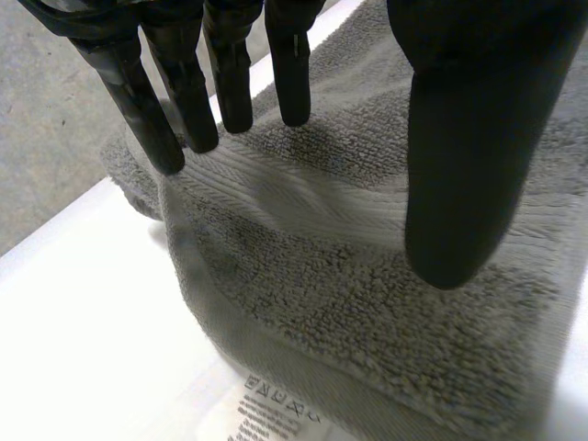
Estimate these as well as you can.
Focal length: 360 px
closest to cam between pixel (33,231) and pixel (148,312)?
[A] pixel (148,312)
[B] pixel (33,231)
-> A
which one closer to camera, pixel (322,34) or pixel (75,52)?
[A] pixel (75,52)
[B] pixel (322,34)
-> A
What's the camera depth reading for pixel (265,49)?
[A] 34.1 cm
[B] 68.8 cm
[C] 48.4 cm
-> B
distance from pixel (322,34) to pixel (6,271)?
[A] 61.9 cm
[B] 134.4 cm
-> A
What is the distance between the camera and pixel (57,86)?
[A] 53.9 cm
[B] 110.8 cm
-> A
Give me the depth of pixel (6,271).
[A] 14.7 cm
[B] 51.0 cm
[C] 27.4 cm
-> B
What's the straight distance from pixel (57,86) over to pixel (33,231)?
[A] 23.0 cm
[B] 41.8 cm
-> A
